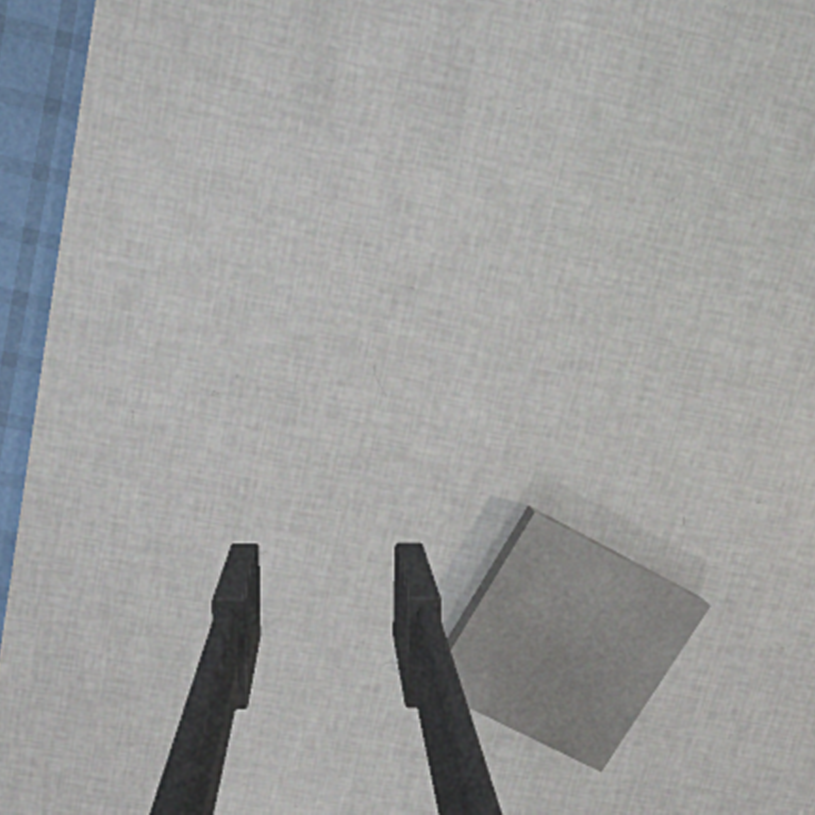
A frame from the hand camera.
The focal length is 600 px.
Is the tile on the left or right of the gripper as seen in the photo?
right
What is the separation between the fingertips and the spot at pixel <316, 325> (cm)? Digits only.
8.2
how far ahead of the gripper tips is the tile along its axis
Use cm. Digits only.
5.4
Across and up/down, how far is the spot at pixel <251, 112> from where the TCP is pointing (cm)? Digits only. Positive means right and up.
(-2.2, +11.8)
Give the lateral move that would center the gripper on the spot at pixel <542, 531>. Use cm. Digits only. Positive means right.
+6.9
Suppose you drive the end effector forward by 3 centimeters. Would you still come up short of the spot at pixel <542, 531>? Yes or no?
yes
